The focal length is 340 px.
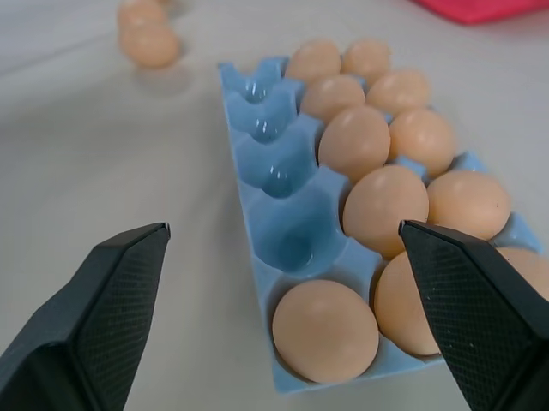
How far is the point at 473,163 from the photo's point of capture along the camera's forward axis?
5.82 inches

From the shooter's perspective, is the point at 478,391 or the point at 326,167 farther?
the point at 326,167

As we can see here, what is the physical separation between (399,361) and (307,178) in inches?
3.40

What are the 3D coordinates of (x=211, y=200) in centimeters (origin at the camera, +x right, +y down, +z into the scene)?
(-3.2, -0.3, 18.5)

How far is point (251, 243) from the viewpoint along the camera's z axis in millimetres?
124

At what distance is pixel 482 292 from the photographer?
0.066 metres

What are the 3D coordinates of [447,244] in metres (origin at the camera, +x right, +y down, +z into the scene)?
(0.041, 0.009, 0.078)

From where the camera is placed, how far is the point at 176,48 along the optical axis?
0.272 m

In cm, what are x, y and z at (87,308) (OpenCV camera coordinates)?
(-3.2, 1.8, 5.9)

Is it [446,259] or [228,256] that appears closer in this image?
[446,259]

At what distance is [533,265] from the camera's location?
103 millimetres

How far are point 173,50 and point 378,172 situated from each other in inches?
8.43

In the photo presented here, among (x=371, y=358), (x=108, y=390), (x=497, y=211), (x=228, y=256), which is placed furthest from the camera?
(x=228, y=256)

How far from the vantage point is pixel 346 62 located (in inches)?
7.70

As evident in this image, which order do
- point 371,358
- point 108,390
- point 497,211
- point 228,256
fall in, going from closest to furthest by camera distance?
point 108,390
point 371,358
point 497,211
point 228,256

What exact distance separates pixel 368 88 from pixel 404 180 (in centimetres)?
8.8

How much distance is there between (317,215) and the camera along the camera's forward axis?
0.450 feet

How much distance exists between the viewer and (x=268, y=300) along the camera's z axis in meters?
0.108

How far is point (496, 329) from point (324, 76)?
0.159 metres

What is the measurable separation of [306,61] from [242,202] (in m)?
0.105

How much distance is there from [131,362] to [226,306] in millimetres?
70

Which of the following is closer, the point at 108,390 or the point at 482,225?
the point at 108,390

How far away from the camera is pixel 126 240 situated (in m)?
0.079
